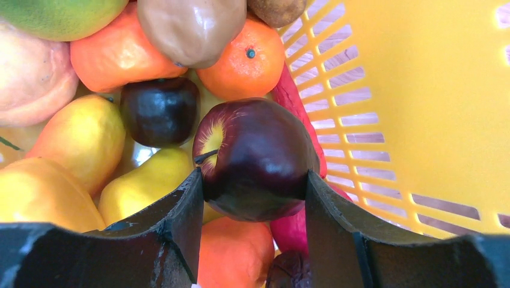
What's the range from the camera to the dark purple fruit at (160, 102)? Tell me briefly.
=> The dark purple fruit at (160, 102) sits 186 millimeters from the camera.
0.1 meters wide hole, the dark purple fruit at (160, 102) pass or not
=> Yes
